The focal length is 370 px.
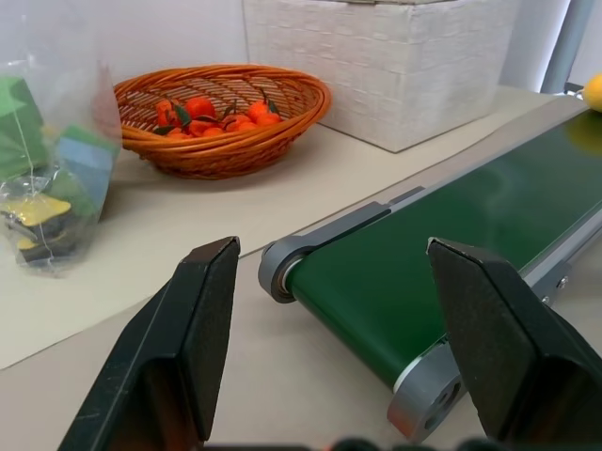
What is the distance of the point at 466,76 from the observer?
47.1 cm

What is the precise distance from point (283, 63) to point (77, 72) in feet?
0.989

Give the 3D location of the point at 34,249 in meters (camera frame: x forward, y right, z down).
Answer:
(0.279, -0.204, 0.017)

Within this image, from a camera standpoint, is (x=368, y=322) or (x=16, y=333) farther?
(x=16, y=333)

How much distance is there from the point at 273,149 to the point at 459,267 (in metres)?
0.332

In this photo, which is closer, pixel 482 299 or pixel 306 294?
pixel 482 299

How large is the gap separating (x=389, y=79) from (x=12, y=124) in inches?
13.96

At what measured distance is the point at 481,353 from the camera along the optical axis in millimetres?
76

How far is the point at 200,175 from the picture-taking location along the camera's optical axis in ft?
1.260

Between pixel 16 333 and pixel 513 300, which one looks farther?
pixel 16 333

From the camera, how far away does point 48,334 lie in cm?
23.5

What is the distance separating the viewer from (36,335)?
0.766 feet

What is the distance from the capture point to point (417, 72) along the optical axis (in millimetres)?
407

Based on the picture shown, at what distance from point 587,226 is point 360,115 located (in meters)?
0.298

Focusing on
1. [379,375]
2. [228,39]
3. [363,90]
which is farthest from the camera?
[228,39]

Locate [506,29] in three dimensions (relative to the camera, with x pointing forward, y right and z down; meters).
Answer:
(0.485, 0.274, -0.264)

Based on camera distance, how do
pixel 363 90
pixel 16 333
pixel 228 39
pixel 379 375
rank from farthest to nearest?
pixel 228 39 > pixel 363 90 > pixel 16 333 > pixel 379 375

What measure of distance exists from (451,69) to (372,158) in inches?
5.90

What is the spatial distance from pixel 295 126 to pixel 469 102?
0.921ft

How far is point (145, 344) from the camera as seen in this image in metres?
0.061

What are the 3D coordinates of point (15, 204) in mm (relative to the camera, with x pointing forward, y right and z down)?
(270, -211, -17)

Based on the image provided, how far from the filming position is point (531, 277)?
186 mm

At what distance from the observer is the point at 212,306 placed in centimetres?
7.4
